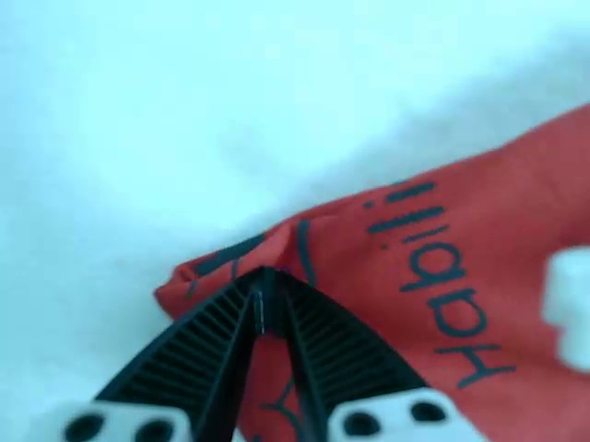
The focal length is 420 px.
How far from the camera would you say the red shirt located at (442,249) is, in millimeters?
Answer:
119 mm
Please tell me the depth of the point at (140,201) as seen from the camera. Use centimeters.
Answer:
12.5 cm
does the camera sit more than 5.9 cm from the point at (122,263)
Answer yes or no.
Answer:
yes
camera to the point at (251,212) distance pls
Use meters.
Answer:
0.125 m
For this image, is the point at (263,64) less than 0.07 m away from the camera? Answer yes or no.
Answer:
no
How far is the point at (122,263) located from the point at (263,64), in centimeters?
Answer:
7.4 cm
